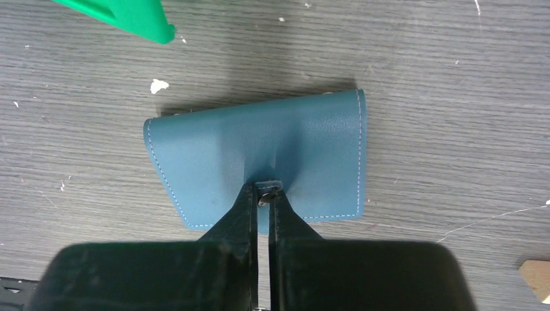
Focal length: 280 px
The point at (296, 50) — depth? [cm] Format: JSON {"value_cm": 12.4}
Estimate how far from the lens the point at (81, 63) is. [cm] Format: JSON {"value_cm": 13.4}
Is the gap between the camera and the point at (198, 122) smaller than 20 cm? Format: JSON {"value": true}
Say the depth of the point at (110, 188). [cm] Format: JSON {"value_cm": 17.7}
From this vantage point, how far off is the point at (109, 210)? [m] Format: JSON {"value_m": 0.189}
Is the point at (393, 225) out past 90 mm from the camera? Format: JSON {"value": true}
